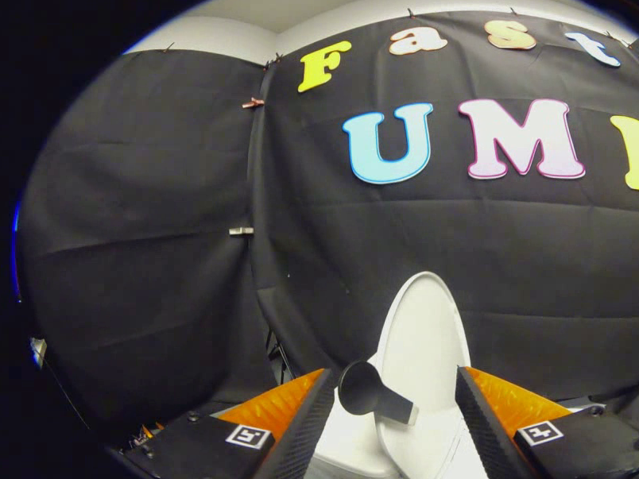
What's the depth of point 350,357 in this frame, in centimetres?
101cm.
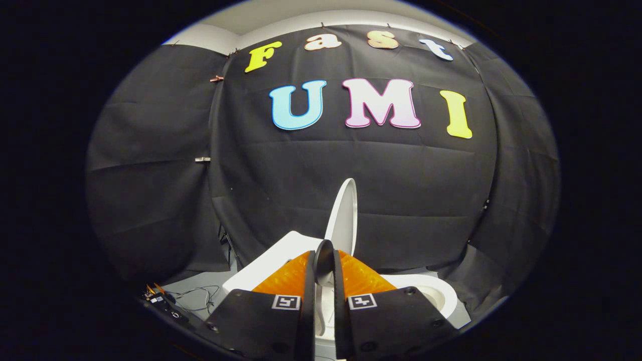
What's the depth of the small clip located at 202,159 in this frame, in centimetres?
90cm.
